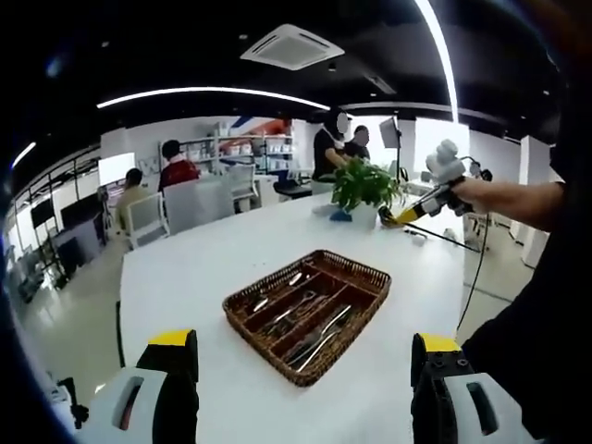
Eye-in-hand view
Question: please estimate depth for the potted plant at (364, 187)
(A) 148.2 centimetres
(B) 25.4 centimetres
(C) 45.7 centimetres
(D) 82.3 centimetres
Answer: D

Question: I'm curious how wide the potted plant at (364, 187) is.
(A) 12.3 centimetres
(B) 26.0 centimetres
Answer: B

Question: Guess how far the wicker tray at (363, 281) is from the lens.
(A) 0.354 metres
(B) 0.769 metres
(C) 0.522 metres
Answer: C

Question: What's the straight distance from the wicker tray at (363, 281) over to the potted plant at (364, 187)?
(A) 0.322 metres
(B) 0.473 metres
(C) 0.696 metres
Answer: B

